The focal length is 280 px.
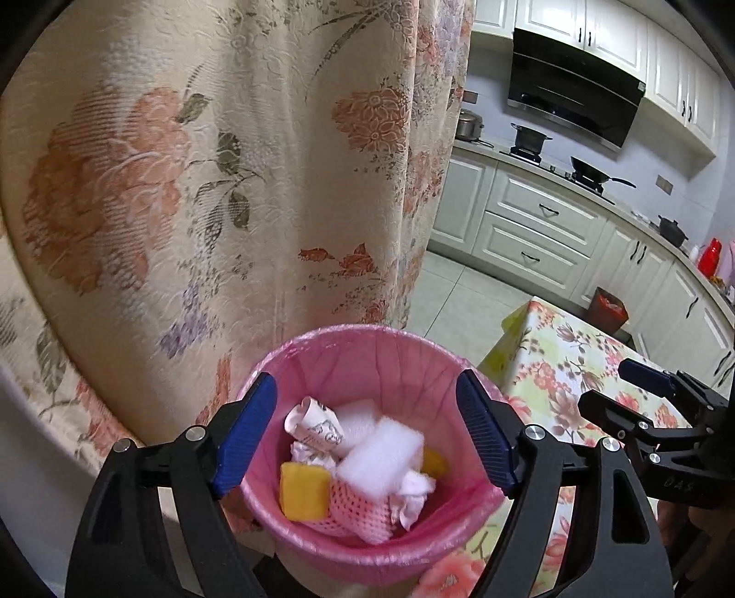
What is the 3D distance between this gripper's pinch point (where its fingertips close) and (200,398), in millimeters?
121

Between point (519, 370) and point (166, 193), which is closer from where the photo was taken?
point (166, 193)

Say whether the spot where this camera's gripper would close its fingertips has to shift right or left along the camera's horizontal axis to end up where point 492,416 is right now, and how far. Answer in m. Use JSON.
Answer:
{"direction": "right", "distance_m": 0.043}

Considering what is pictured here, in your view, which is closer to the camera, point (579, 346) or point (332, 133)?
point (332, 133)

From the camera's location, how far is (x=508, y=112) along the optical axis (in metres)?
1.534

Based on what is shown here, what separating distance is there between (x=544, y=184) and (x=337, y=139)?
1.573m

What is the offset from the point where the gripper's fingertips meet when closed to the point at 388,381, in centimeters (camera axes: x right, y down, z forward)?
(2.5, 6.2, 21.5)

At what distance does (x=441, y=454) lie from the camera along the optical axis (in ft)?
0.985

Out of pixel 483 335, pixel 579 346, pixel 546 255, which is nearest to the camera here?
pixel 579 346

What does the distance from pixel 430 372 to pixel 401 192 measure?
204mm

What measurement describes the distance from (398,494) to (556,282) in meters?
1.757

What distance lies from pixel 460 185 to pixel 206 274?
1.697 meters

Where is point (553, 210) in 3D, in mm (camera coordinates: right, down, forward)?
(1070, -543, 1330)

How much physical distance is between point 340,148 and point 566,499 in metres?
0.455

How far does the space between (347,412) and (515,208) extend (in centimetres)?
158.5

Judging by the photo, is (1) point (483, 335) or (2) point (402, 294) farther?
(1) point (483, 335)

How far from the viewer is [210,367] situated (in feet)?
0.581

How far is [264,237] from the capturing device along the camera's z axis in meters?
0.220

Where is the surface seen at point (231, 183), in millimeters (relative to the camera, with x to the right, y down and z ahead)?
(-95, -83, 167)

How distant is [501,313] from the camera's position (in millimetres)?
1498

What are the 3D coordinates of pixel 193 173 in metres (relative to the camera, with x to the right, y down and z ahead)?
(-0.101, -0.075, 0.127)

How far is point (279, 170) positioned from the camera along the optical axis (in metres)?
0.199

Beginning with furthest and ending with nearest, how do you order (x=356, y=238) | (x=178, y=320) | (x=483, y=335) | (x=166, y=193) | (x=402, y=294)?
(x=483, y=335) > (x=402, y=294) > (x=356, y=238) > (x=178, y=320) > (x=166, y=193)

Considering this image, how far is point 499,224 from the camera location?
1555 millimetres

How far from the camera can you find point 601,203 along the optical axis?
1.116m

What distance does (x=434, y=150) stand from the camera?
1.375 ft

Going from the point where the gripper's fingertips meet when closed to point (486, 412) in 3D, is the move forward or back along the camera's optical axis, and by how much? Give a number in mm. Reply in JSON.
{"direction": "back", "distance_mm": 42}
